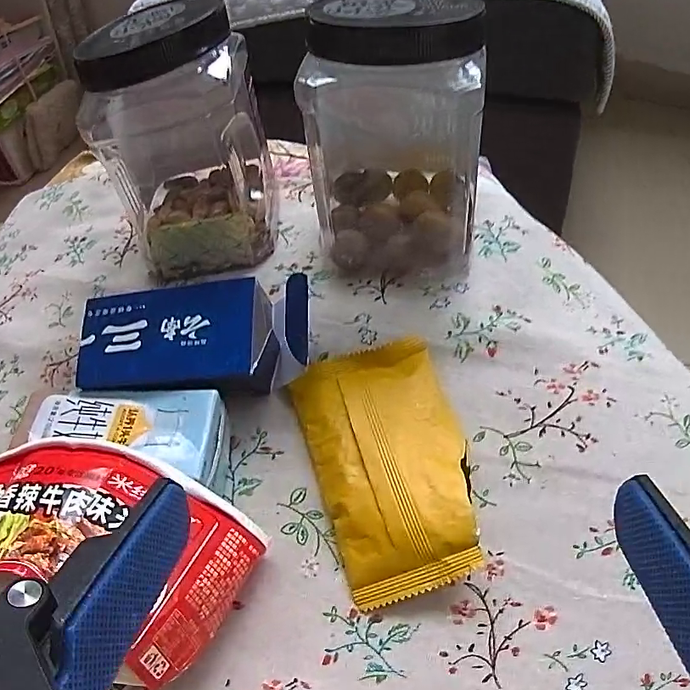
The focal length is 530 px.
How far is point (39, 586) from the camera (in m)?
0.063
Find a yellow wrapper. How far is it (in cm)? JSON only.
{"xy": [389, 464], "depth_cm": 22.6}
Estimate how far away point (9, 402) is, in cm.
26.9
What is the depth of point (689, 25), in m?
0.883
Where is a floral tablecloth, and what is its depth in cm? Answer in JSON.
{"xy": [575, 328], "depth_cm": 30.4}
